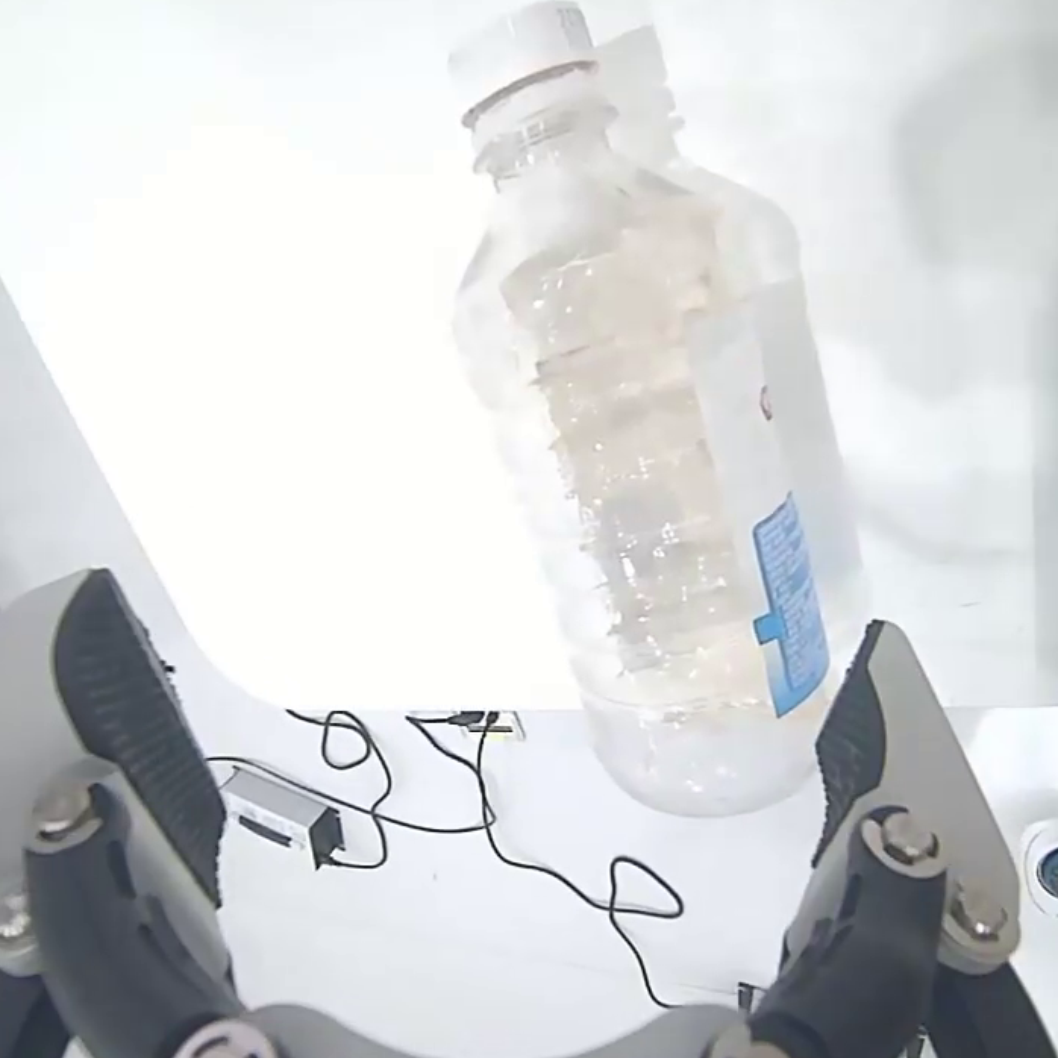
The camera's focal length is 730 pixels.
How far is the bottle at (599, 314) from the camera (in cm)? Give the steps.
True span ≈ 17.8 cm
Endpoints: (500, 22), (765, 804)
Span in the image = √((765 − 500)² + (804 − 22)²) = 826 px
Depth = focal length × true span / span in the image = 730 × 17.8 / 826 = 15.7 cm
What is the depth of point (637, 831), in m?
1.13
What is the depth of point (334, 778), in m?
1.39
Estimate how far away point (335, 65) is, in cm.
19.1
